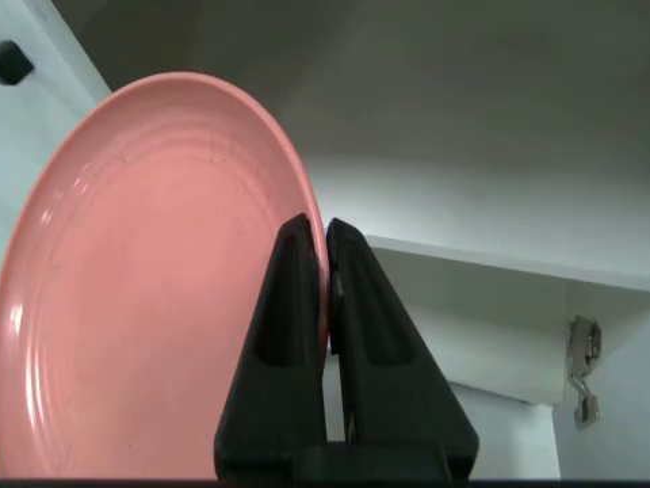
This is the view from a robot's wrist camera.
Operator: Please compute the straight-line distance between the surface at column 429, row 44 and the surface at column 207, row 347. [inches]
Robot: 15.2 inches.
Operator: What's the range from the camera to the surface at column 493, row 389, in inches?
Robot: 20.7 inches.
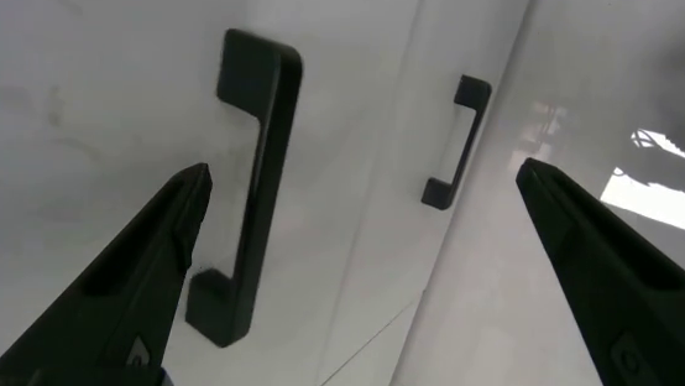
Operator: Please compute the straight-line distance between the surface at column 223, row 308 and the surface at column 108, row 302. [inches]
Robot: 2.6 inches.
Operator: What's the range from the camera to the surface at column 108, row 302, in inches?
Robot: 2.9 inches.
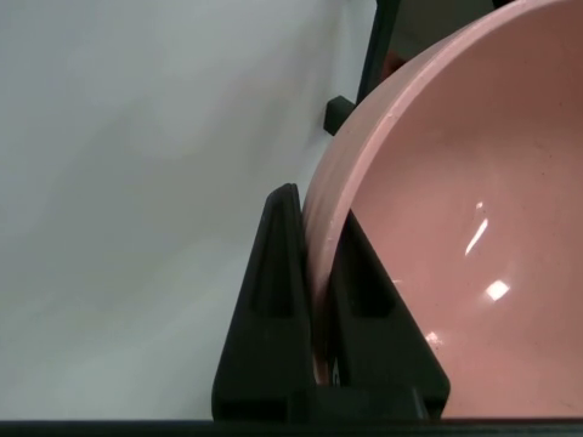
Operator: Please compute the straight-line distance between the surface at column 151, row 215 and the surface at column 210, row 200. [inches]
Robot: 1.2 inches.
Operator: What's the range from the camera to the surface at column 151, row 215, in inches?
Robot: 6.1 inches.
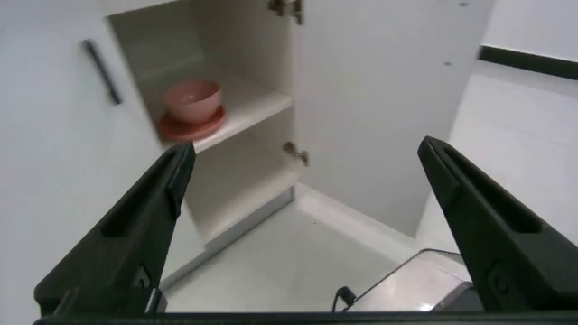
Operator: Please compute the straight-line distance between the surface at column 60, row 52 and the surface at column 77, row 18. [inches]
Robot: 2.2 inches.
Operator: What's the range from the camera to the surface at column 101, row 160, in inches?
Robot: 20.3 inches.
